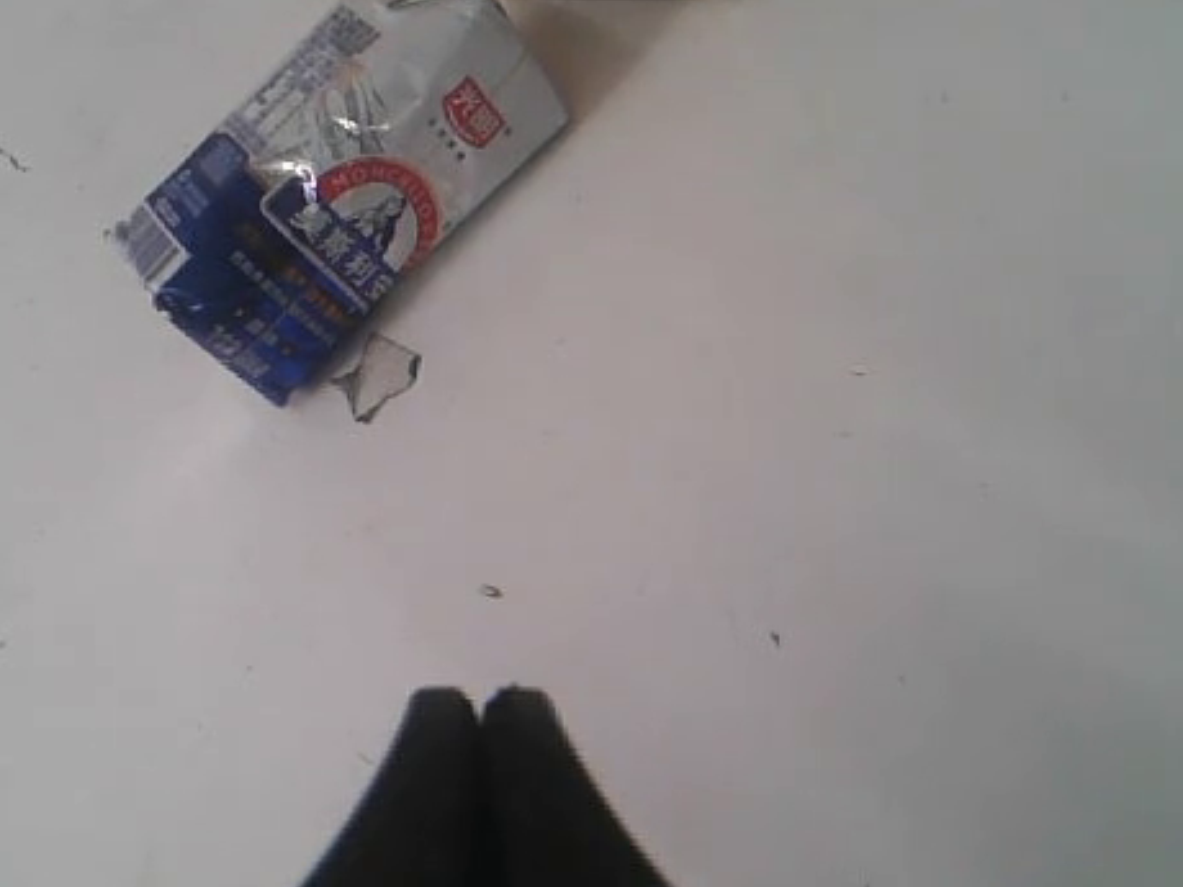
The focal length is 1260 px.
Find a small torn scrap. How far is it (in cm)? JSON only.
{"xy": [389, 371], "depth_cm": 28.7}
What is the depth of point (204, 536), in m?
0.29
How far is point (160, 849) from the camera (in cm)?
25.4
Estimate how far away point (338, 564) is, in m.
0.27
